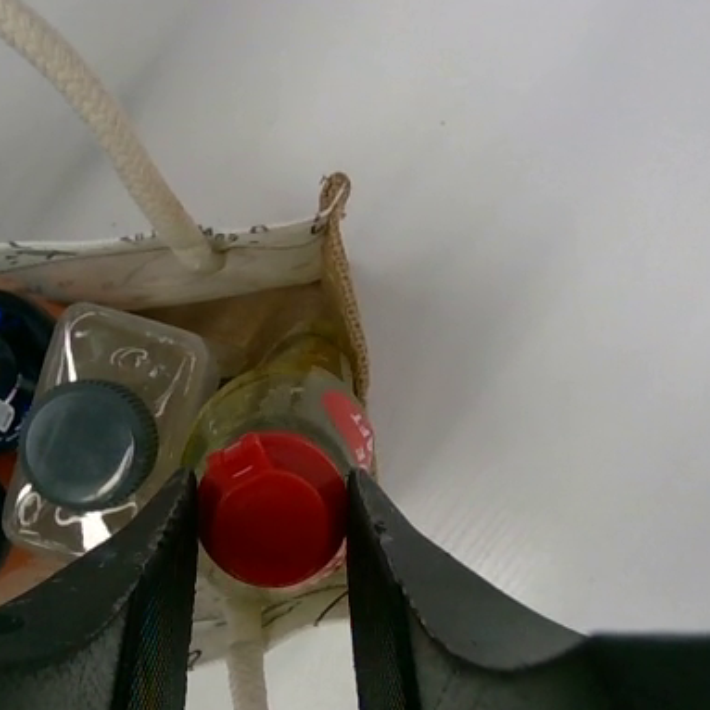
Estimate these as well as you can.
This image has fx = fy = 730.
What is the distance between the camera and the red cap seen at (273, 490)?
approximately 125 millimetres
Tell me if the dark cap seen at (91, 434) would slide into a 18 millimetres opening without touching the sides.
no
Determine whether the red cap seen at (273, 490) is narrower than 15 millimetres.
no
Distance, the dark cap seen at (91, 434) to the red cap seen at (273, 490)?
approximately 80 millimetres
